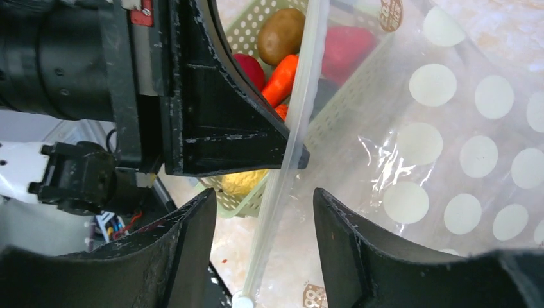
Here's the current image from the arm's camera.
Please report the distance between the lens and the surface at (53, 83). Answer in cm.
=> About 12.2 centimetres.
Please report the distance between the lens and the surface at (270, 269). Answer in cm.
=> About 34.5 centimetres.
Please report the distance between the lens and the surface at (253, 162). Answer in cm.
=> About 17.2 centimetres.
